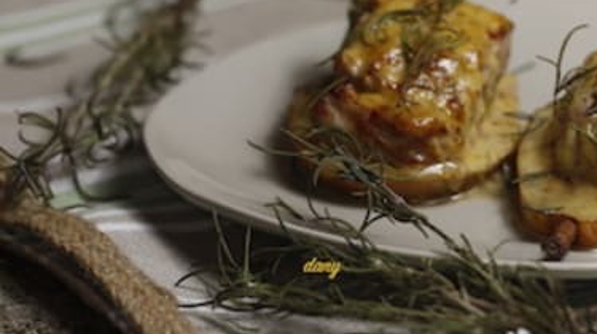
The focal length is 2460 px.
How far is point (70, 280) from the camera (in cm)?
79.2
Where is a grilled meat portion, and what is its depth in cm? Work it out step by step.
Location: (414, 72)
Edge pixels: (355, 137), (478, 5)
Size in pixels = sqrt((478 - 355)**2 + (137 - 5)**2) = 180 px
True size ~ 6.0 cm
Distance = focal length * true size / size in pixels = 2460 * 6.0 / 180 = 82.0 cm
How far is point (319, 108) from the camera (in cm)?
81.3
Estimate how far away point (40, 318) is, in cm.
79.4
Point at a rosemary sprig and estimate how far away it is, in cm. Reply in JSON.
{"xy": [414, 307], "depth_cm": 76.7}
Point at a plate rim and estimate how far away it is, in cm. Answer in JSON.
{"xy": [551, 267], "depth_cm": 73.9}
